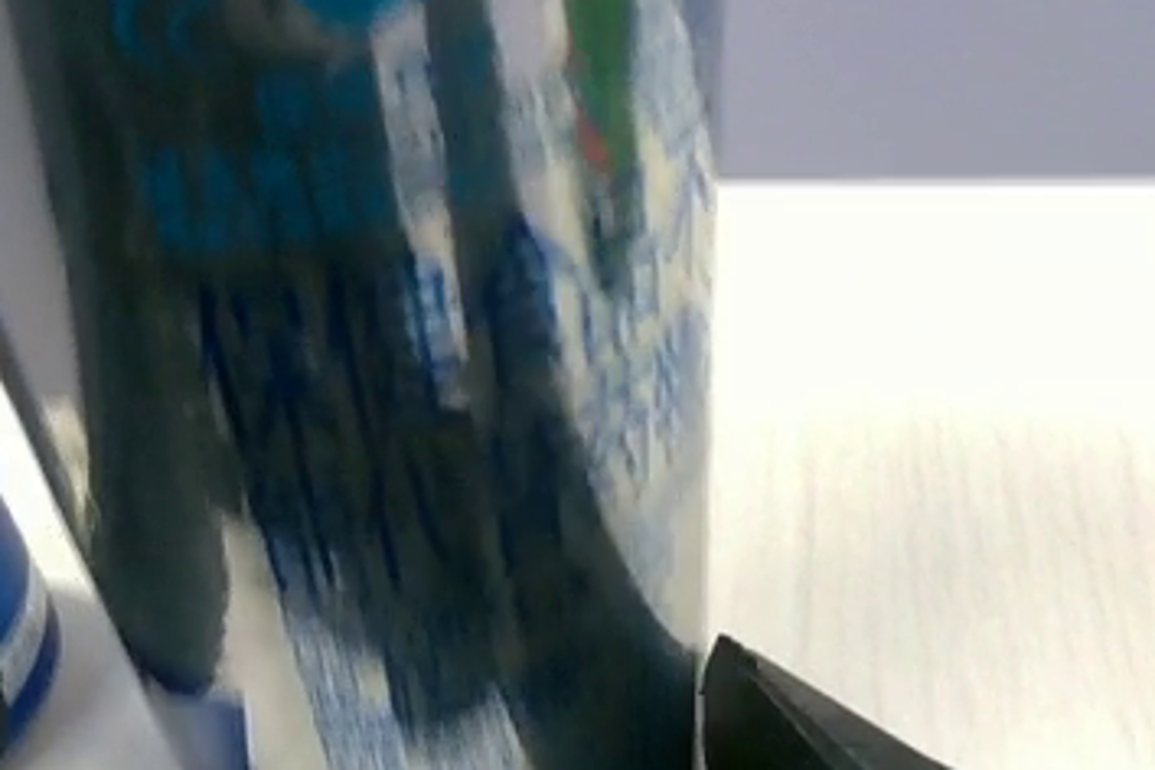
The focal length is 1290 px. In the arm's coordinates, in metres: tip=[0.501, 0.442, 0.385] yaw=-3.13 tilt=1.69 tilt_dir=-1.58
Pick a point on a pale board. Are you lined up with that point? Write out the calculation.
Pale board: pixel (1019, 559)
Going straight down, the gripper lands at: (368, 746)
Gap right in the picture ≈ 0.084 m
Gap up in the picture ≈ 0.019 m
Picture right, in the arm's axes = (cos(yaw), sin(yaw)) = (cos(-3.13), sin(-3.13)) = (-1.000, -0.012)
Picture up, in the arm's axes = (-sin(yaw), cos(yaw)) = (0.012, -1.000)
Move = gap right × picture right + gap up × picture up = 0.084 × (-1.000, -0.012) + 0.019 × (0.012, -1.000) = (-0.084, -0.020) m
Goal = tip + move = (0.501, 0.442) + (-0.084, -0.020) = (0.417, 0.422) m
Distance to move = √((-0.084)² + (-0.020)²) = 0.086 m
Lined up (within 0.02 m)? 0.086 ≥ 0.02, so no
